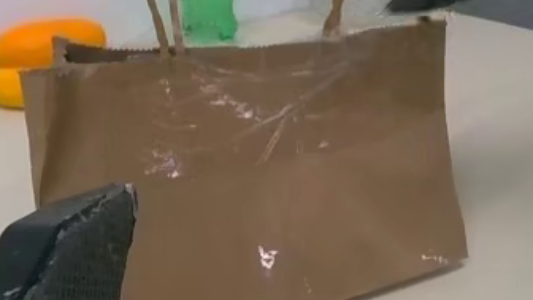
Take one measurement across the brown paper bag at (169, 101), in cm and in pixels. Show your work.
True size ≈ 18.2 cm
Edges: (31, 149), (394, 25)
Apparent size = √((394 − 31)² + (149 − 25)²) = 384 px
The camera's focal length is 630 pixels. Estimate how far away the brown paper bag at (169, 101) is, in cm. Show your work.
Distance from the camera = focal length × true size ÷ apparent size = 630 × 18.2 ÷ 384 = 29.9 cm
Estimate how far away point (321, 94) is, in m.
0.312
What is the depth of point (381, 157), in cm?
32.7
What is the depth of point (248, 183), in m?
0.293
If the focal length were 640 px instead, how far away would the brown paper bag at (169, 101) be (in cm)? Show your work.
Distance from the camera = focal length × true size ÷ apparent size = 640 × 18.2 ÷ 384 = 30.3 cm
